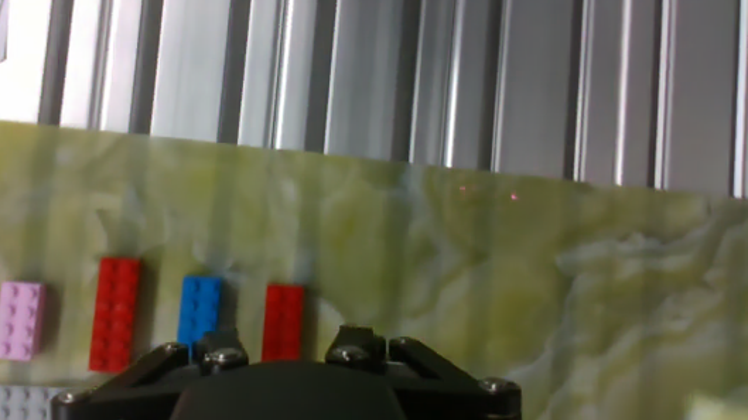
The physical width of the red block at (118, 279) comes out to 1.5 cm.
End to end, the red block at (118, 279) spans about 4.6 cm.
